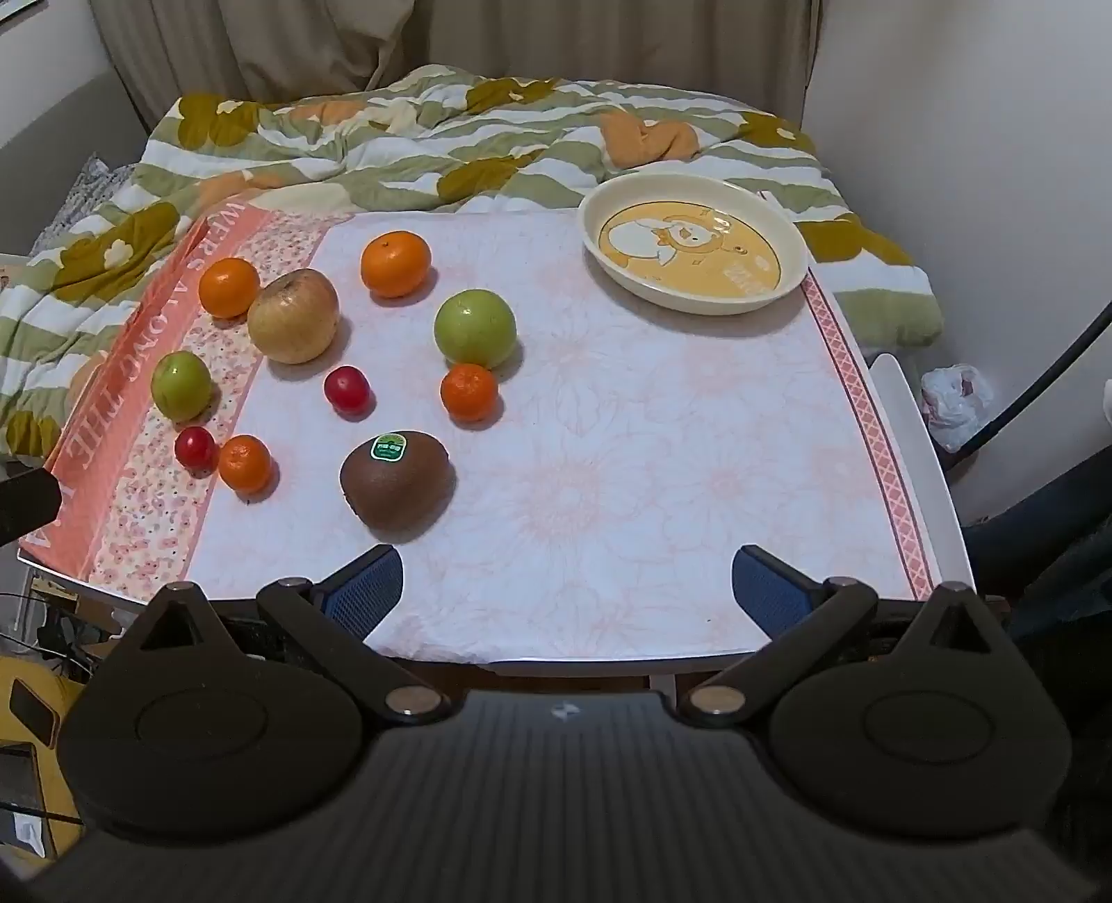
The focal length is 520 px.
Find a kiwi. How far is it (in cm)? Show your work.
Location: (395, 478)
Endpoints: (377, 436), (418, 521)
Apparent size = √((418 − 377)² + (521 − 436)²) = 94 px
Real size ≈ 5.2 cm
Distance = focal length × real size ÷ apparent size = 520 × 5.2 ÷ 94 = 28.8 cm
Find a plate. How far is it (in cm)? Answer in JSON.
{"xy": [689, 242], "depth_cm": 43.7}
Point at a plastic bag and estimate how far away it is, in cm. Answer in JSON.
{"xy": [955, 393], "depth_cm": 68.9}
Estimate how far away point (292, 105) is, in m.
1.069
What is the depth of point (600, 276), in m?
0.416
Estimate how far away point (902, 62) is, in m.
0.698
